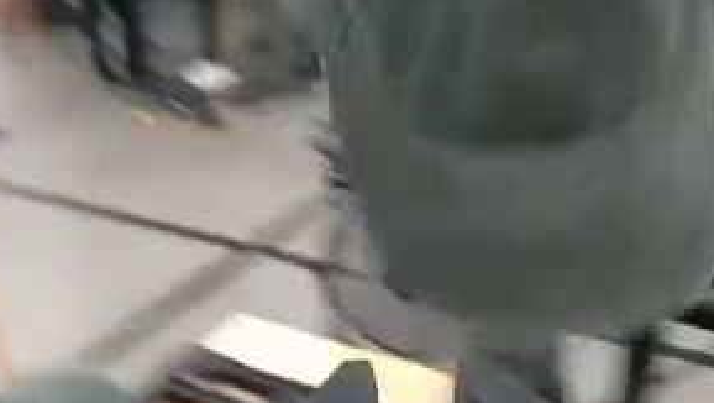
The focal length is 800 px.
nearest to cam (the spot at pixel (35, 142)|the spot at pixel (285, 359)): spot at pixel (285, 359)
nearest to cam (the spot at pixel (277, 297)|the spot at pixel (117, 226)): spot at pixel (277, 297)
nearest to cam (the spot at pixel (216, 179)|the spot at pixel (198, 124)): spot at pixel (216, 179)
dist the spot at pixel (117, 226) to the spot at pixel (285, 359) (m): 2.61
